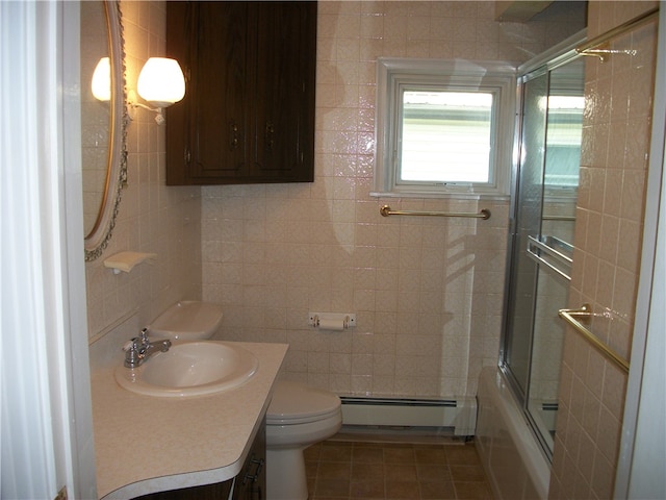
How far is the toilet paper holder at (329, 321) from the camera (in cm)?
308.8
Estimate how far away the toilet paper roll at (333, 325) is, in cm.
305.1
